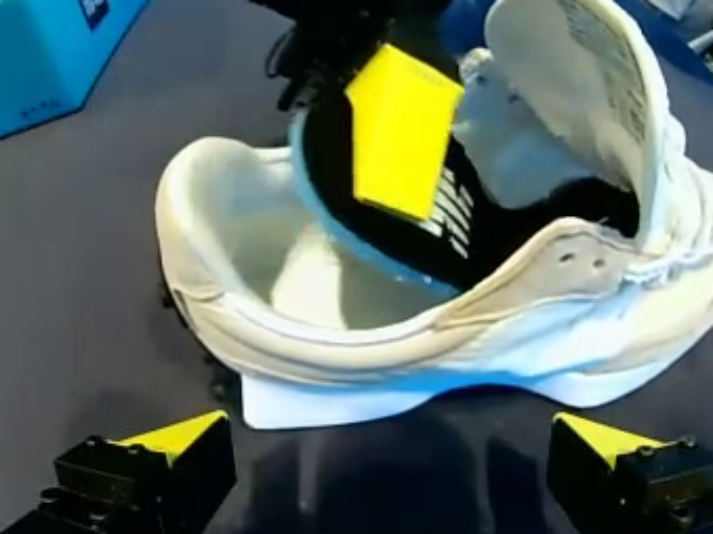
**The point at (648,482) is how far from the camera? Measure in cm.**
5.9 cm

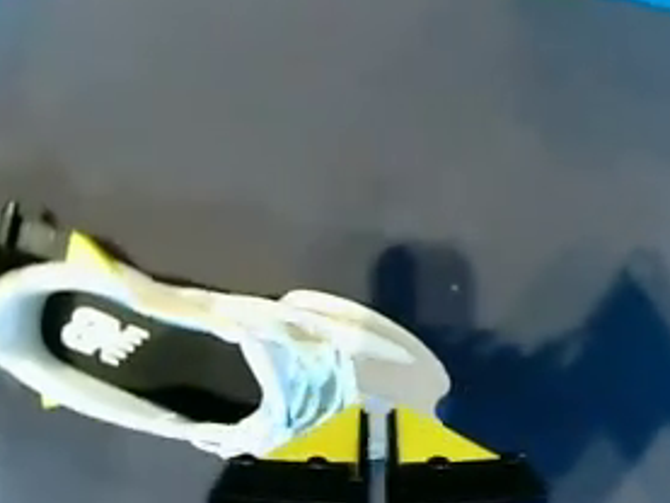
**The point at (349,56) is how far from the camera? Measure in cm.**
34.9 cm

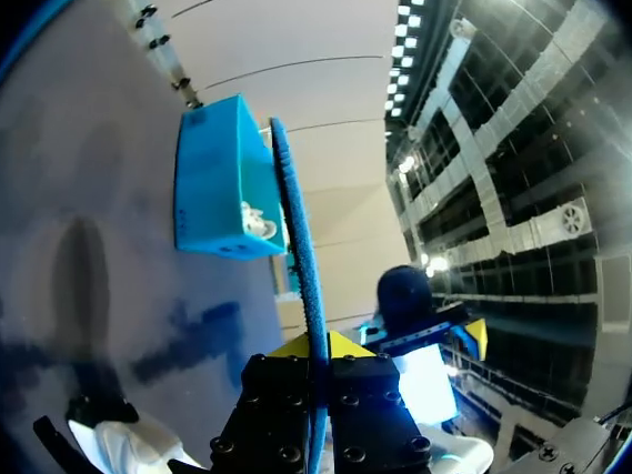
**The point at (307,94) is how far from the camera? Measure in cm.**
189.5 cm

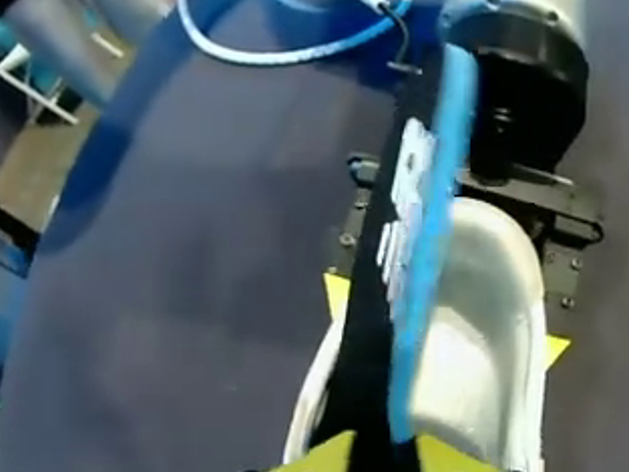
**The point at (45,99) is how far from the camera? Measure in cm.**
159.1 cm

